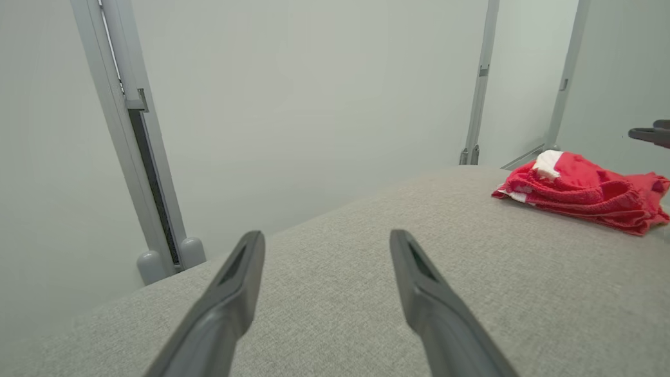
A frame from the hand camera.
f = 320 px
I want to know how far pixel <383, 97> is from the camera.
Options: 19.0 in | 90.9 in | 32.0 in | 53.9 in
32.0 in
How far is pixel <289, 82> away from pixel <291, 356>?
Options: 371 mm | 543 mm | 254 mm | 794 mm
543 mm
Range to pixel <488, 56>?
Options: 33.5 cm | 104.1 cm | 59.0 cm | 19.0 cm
104.1 cm
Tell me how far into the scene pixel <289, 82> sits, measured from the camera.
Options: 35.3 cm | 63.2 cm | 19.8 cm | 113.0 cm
63.2 cm
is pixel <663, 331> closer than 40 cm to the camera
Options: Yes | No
Yes
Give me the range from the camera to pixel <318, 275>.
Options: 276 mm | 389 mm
276 mm
